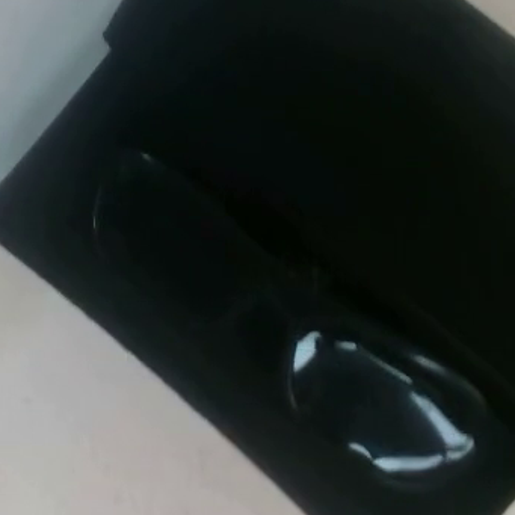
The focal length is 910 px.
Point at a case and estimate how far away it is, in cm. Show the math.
Pixel: (413, 135)
Edge pixels: (180, 396), (508, 35)
Size in the image = sqrt((508 - 180)^2 + (396 - 35)^2) = 488 px
Real size ≈ 13.0 cm
Depth = focal length * real size / size in the image = 910 * 13.0 / 488 = 24.2 cm
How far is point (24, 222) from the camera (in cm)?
26.2
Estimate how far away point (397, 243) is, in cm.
23.7
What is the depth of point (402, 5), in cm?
23.0
